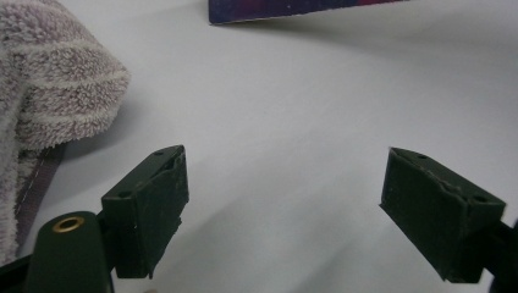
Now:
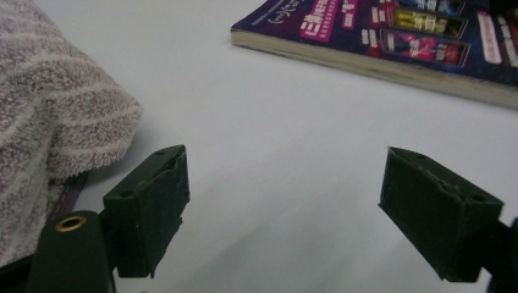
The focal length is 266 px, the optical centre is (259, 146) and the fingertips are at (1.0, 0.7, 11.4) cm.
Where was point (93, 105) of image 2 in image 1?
[73, 65]
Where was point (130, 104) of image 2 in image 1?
[116, 68]
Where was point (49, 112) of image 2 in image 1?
[18, 70]
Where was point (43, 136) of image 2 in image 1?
[10, 97]
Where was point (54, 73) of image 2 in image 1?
[23, 21]
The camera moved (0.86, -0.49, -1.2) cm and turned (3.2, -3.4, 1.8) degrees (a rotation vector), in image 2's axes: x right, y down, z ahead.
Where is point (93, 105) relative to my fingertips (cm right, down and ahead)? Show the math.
In image 1: (73, 65)
Lens distortion: small
With the camera's turn undone = (73, 65) rotated by (-3.2, 3.4, -1.8) degrees = (96, 89)
Parallax in y = 89 - 105 = -16 px
Pixels from centre = 89 - 146 = -57 px
Depth = (focal length * move down - pixels from centre * move ahead) / parallax = (266 * (-0.49) - (-57) * (-1.2)) / (-16) = (-130.34 - 68.4) / (-16) = -198.74 / (-16) = 12.4 cm
Right of the camera = (x - centre x) * depth / focal length = (93 - 259) * 12.4 / 266 = -7.7 cm
Down from the camera = (y - centre y) * depth / focal length = (105 - 146) * 12.4 / 266 = -1.9 cm
Offset = (right, down, depth) - fingertips = (-7.7, -1.9, 12.4) - (1.0, 0.7, 11.4) = (-8.7, -2.6, 1.0) cm
Between the fingers? no
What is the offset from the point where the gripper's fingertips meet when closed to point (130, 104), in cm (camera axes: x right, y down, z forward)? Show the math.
In image 1: (116, 68)
Lens distortion: small
With the camera's turn undone = (116, 68) rotated by (-3.2, 3.4, -1.8) degrees = (136, 90)
Parallax in y = 90 - 104 = -14 px
Pixels from centre = 90 - 146 = -56 px
Depth = (focal length * move down - pixels from centre * move ahead) / parallax = (266 * (-0.49) - (-56) * (-1.2)) / (-14) = (-130.34 - 67.2) / (-14) = -197.54 / (-14) = 14.1 cm
Right of the camera = (x - centre x) * depth / focal length = (130 - 259) * 14.1 / 266 = -6.8 cm
Down from the camera = (y - centre y) * depth / focal length = (104 - 146) * 14.1 / 266 = -2.2 cm
Offset = (right, down, depth) - fingertips = (-6.8, -2.2, 14.1) - (1.0, 0.7, 11.4) = (-7.8, -2.9, 2.7) cm
Between the fingers? no
